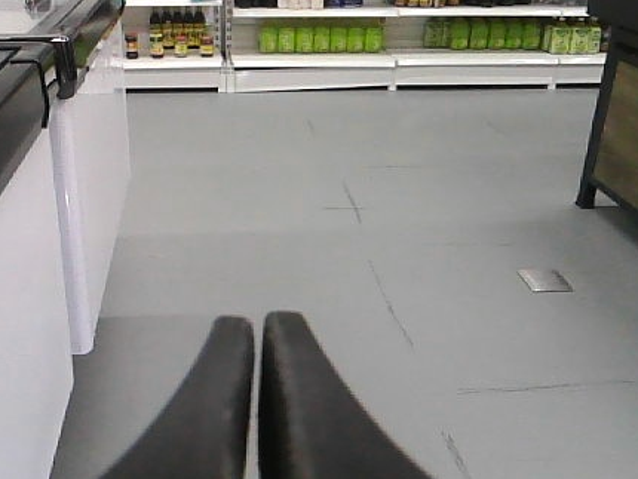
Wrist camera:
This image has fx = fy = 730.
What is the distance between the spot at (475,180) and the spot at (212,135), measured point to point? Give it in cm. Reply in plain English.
Taking depth into account, the spot at (475,180) and the spot at (212,135) are 112.3 cm apart.

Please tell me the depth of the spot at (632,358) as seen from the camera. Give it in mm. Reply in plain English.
In camera coordinates, the spot at (632,358) has a depth of 1820 mm.

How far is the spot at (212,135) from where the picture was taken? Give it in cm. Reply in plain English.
The distance from the camera to the spot at (212,135) is 313.6 cm.

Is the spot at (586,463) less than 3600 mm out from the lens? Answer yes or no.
yes

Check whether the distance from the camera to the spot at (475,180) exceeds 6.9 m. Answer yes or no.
no

